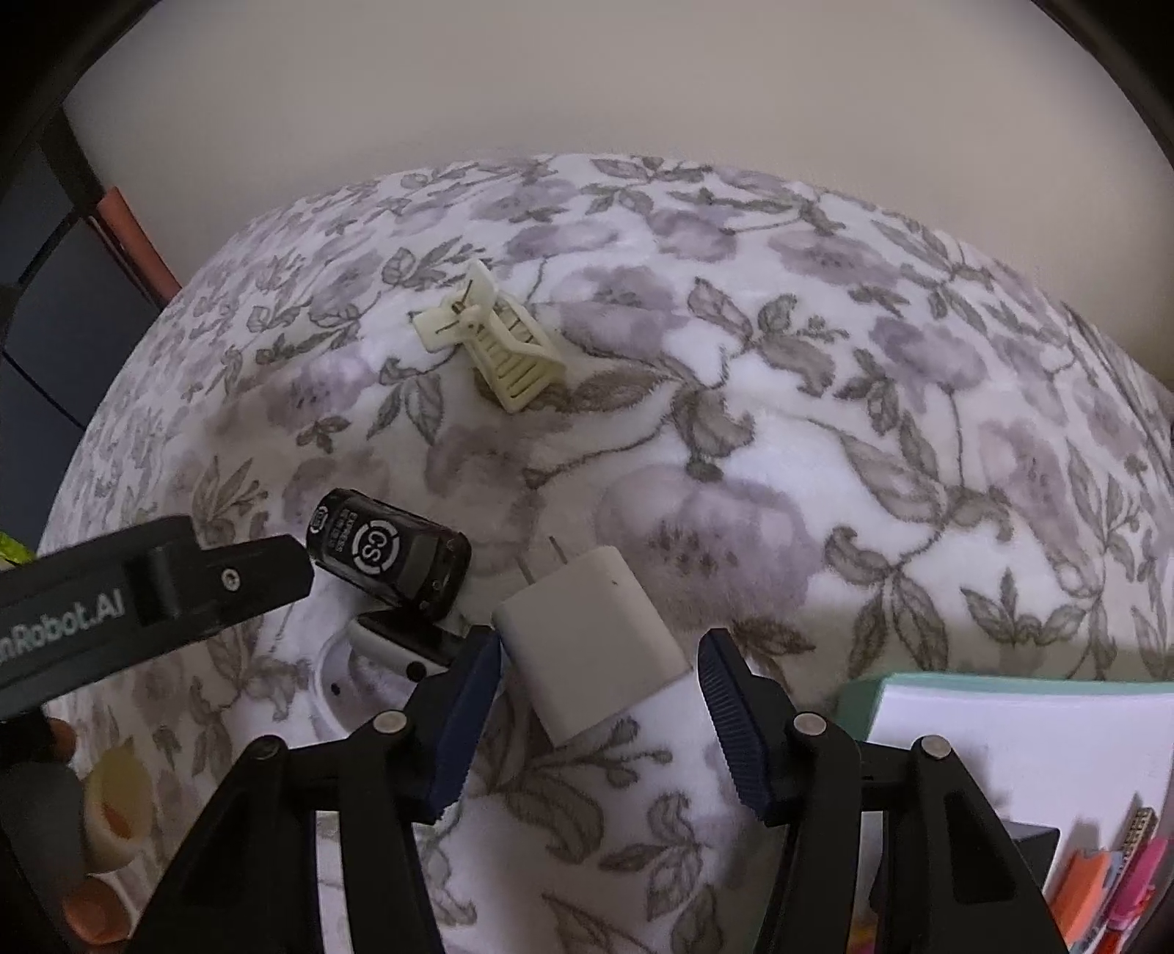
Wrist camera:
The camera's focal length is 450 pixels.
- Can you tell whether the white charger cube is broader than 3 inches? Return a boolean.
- false
